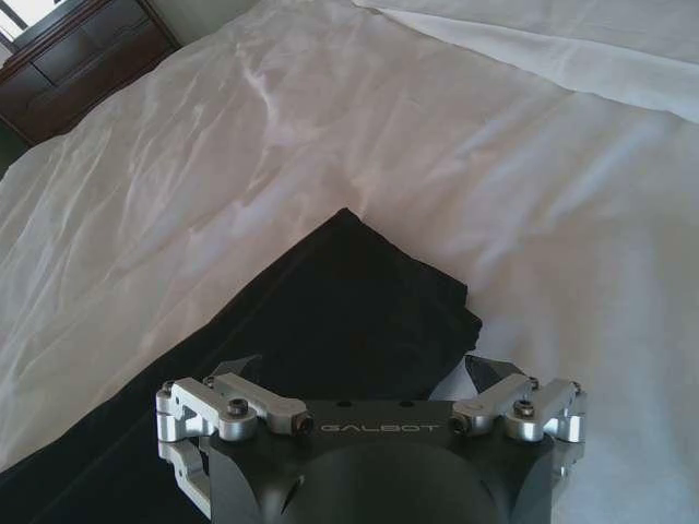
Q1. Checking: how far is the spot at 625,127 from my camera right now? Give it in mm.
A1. 290 millimeters

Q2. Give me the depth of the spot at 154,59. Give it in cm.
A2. 264.1 centimeters

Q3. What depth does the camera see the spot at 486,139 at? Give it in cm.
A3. 35.3 centimeters

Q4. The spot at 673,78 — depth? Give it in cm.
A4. 26.3 centimeters

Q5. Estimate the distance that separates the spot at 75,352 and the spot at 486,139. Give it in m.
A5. 0.447 meters

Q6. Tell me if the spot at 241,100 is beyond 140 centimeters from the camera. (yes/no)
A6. no

